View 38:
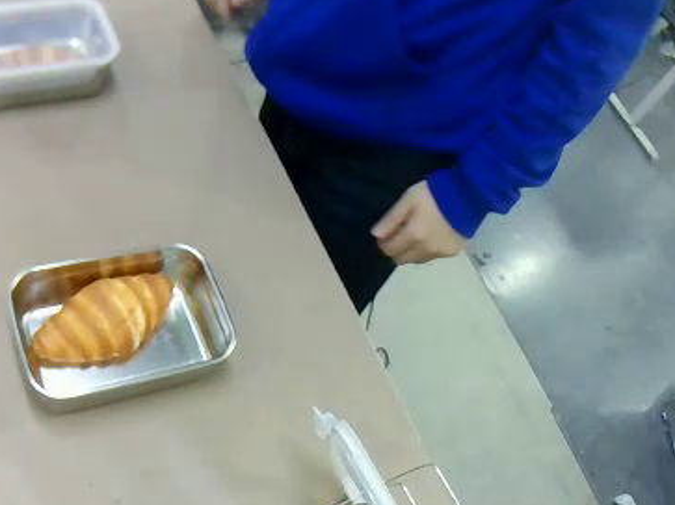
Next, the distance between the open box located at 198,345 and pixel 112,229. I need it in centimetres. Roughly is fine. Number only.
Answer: 15
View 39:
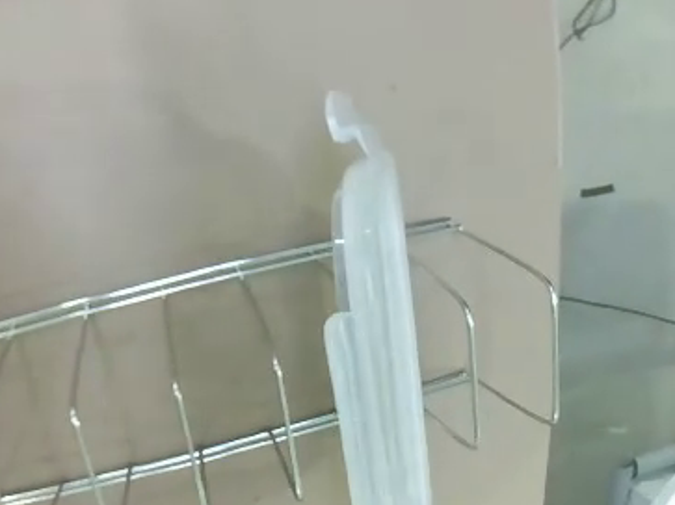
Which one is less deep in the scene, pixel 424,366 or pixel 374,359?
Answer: pixel 374,359
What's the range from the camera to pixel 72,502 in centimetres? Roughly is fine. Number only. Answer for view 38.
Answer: 50
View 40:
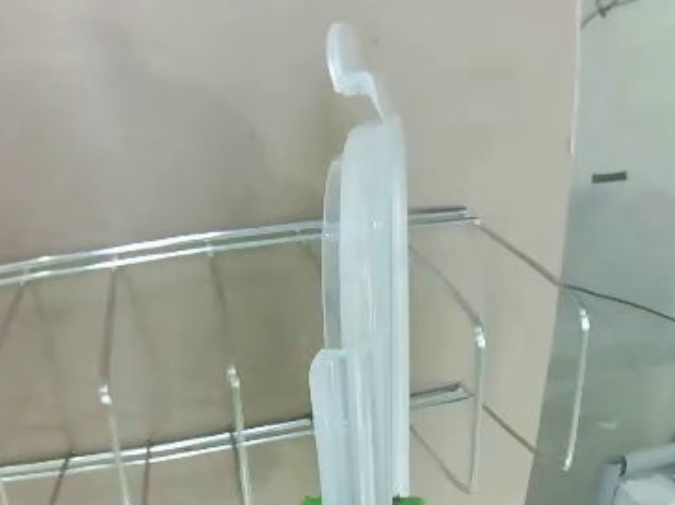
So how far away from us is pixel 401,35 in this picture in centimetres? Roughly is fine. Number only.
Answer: 27
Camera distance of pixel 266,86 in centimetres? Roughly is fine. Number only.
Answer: 26
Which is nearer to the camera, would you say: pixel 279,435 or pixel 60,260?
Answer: pixel 60,260
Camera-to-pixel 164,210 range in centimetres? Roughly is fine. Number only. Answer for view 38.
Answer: 70
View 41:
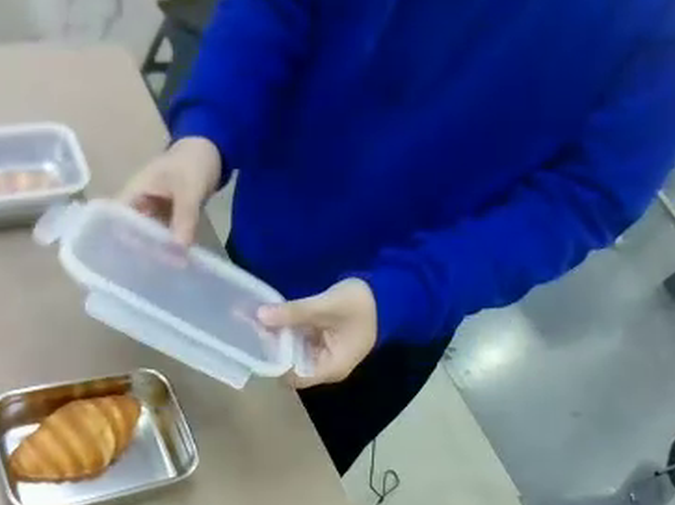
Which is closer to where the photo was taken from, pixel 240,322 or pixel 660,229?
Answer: pixel 240,322
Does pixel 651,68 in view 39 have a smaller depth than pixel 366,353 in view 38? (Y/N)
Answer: N
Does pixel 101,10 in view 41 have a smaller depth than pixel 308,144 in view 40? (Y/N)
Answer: N
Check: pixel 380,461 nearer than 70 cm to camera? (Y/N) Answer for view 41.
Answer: N
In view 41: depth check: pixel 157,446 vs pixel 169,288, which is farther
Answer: pixel 157,446
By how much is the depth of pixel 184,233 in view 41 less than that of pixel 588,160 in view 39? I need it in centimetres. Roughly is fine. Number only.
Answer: 79
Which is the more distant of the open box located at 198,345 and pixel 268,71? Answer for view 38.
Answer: pixel 268,71
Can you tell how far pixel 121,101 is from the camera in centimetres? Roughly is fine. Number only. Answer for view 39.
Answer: 29
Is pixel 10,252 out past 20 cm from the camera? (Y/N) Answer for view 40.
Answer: Y
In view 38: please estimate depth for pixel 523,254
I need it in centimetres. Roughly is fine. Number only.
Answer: 231
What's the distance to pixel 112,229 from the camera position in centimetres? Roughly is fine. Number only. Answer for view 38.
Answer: 66
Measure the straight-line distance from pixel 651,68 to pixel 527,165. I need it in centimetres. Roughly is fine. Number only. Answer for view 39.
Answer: 125
